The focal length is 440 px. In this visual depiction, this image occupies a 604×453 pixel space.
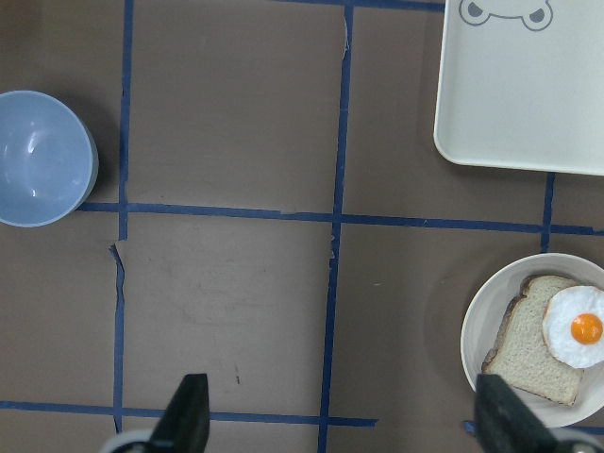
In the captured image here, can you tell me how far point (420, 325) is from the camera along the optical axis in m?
0.51

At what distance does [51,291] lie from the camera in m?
0.50

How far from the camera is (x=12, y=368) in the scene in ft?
1.65

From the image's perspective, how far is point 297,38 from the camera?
1.577 feet

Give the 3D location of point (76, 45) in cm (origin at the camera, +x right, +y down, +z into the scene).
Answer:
(-24.9, -20.0, 47.8)

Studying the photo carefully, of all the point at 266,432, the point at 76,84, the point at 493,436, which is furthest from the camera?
the point at 266,432

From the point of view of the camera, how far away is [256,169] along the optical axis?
1.609ft

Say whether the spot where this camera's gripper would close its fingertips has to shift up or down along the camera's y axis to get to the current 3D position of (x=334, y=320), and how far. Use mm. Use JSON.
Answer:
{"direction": "down", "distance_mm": 49}

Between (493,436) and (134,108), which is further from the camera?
(134,108)

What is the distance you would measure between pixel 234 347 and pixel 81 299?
0.598 ft

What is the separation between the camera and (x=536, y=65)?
19.03 inches

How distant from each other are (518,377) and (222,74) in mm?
472

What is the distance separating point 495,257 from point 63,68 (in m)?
0.53

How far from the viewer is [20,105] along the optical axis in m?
0.45

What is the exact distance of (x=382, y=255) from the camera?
50.0cm

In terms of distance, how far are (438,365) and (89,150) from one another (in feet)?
1.47

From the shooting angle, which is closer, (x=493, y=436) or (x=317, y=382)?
(x=493, y=436)

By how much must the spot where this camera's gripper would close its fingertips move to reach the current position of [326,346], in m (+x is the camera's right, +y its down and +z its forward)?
(0.012, 0.080, 0.347)

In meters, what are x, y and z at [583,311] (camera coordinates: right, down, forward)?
(0.307, 0.092, 0.480)

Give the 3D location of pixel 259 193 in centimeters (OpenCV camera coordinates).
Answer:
(-5.1, -3.9, 49.3)

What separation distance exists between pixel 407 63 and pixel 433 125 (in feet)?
0.24

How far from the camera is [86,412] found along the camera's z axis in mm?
508

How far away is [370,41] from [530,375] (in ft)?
1.35

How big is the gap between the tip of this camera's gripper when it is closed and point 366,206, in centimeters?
35.0

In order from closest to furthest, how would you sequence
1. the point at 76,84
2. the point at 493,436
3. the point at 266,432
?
the point at 493,436
the point at 76,84
the point at 266,432

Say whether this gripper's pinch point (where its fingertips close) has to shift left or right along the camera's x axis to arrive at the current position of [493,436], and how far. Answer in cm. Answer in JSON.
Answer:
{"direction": "right", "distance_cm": 4.4}
